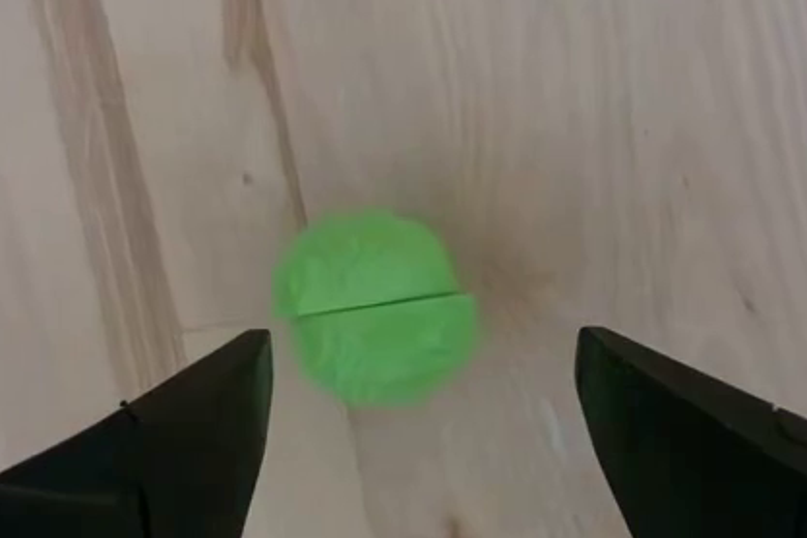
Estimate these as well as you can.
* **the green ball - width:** 4 cm
